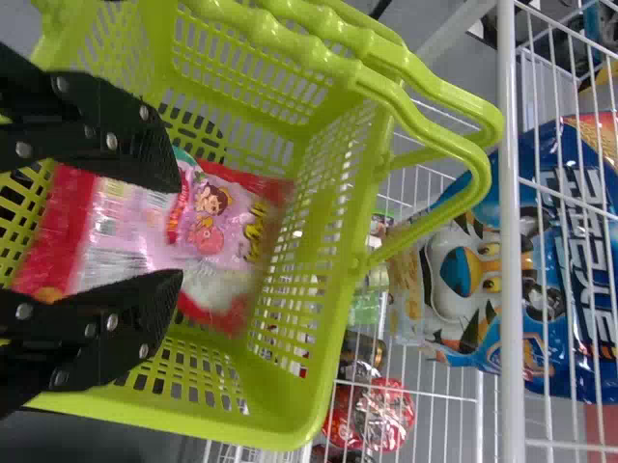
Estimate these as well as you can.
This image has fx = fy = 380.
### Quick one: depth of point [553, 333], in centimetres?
The z-distance from the camera to point [553, 333] is 34.3 centimetres.

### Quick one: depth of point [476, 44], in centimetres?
The z-distance from the camera to point [476, 44] is 185.1 centimetres.

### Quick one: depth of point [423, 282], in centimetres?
The z-distance from the camera to point [423, 282] is 45.0 centimetres.

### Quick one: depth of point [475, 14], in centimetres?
The z-distance from the camera to point [475, 14] is 34.0 centimetres.

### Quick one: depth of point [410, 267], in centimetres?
The z-distance from the camera to point [410, 267] is 46.9 centimetres.

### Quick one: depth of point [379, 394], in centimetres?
The z-distance from the camera to point [379, 394] is 53.3 centimetres.

